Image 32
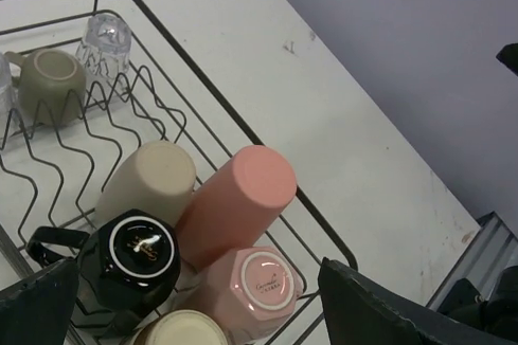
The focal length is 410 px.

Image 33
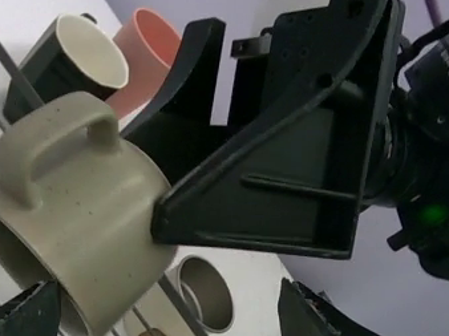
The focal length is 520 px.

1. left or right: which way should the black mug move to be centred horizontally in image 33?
Right
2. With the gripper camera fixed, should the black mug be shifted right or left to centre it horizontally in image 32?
Right
